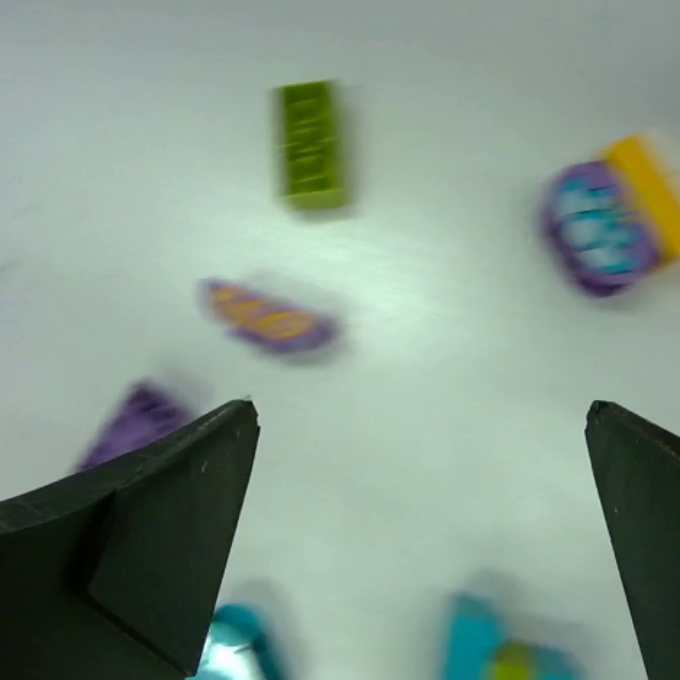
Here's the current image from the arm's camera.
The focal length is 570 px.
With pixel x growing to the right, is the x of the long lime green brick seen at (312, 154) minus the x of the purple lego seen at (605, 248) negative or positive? negative
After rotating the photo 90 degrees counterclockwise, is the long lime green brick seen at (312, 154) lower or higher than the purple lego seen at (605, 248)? lower
